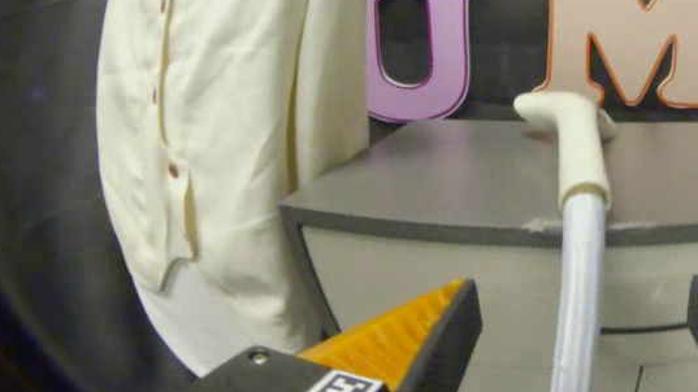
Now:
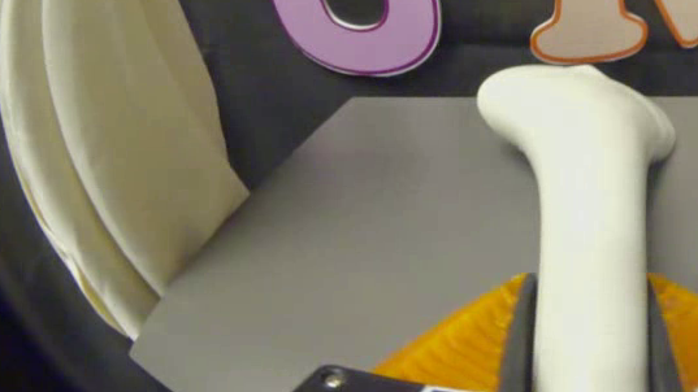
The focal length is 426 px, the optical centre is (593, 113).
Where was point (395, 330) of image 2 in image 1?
[489, 175]
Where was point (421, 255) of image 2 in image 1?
[495, 159]
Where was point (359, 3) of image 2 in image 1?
[408, 68]
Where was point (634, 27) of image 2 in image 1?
[596, 91]
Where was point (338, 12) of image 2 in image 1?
[390, 74]
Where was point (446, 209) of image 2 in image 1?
[503, 148]
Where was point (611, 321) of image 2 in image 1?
[595, 141]
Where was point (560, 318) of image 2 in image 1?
[575, 142]
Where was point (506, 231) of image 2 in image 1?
[537, 153]
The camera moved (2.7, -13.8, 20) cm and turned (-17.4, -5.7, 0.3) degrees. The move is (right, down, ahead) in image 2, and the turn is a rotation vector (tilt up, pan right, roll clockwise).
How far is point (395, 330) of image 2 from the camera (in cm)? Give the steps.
Match in image 1: (489, 175)
Lens distortion: too large to triangulate
Estimated depth ~ 12.9 cm
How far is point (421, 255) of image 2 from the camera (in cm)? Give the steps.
Match in image 1: (495, 159)
Lens distortion: too large to triangulate
Estimated depth ~ 16.9 cm
